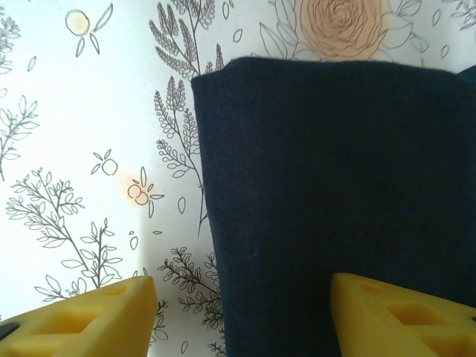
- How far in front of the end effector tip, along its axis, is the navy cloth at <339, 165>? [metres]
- Around 0.031 metres to go.
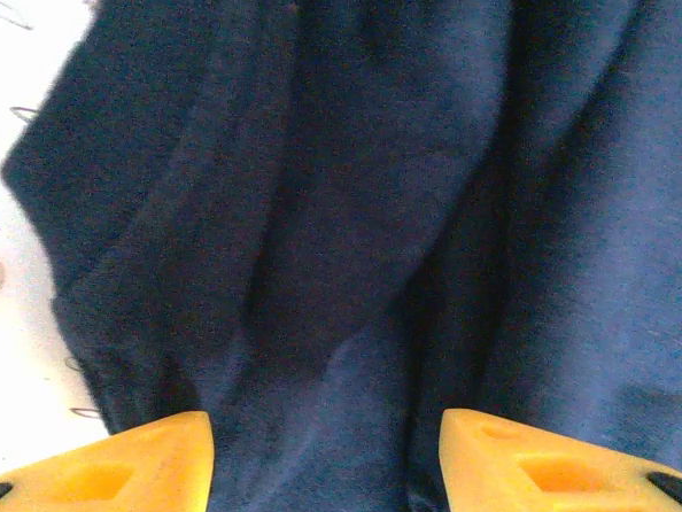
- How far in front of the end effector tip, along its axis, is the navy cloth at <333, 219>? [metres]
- Around 0.029 metres to go.
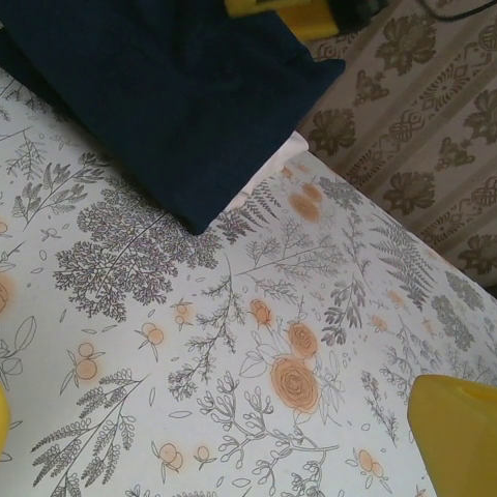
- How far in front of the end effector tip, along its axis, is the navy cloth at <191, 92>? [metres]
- Around 0.263 metres to go.
